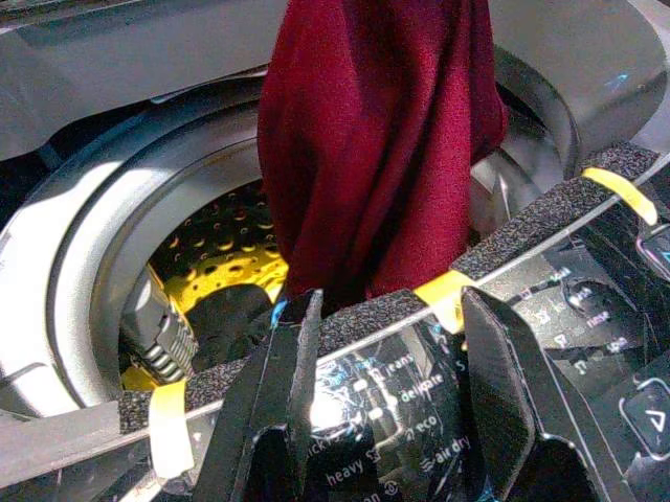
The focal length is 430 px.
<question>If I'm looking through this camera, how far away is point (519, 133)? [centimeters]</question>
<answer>35.9 cm</answer>
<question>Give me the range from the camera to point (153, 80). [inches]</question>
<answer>12.0 in</answer>
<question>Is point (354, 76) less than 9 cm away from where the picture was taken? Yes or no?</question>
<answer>no</answer>
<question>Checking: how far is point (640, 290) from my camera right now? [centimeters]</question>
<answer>12.6 cm</answer>
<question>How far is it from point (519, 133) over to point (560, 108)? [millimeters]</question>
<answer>82 mm</answer>
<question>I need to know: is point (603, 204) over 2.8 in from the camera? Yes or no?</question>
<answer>yes</answer>
